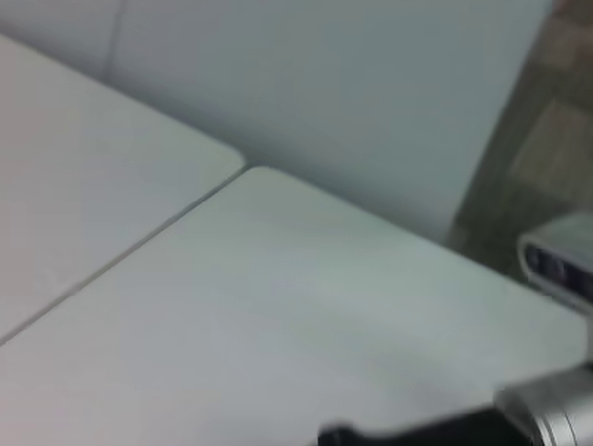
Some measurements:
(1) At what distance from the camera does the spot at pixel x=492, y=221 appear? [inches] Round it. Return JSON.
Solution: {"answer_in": 93}
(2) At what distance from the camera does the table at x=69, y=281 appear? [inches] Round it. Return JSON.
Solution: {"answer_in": 26}
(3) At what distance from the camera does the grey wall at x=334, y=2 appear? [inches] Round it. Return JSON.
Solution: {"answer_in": 32}
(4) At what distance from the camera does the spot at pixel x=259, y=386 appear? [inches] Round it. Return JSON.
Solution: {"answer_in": 24}
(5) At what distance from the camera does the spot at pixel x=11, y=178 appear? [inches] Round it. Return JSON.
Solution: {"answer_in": 29}
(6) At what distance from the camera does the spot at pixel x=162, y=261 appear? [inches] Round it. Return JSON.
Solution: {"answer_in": 27}
